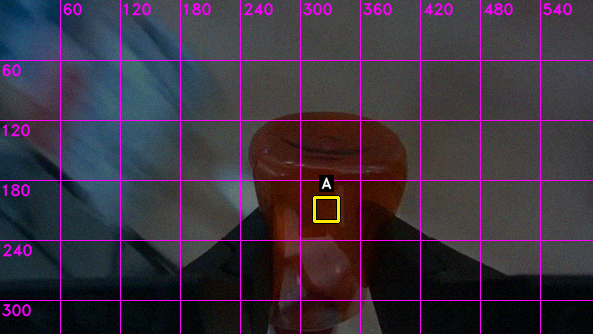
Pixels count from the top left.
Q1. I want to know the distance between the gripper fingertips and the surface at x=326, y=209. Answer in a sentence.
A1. Measured from the fingertips, the surface at x=326, y=209 is 3.7 centimeters away.

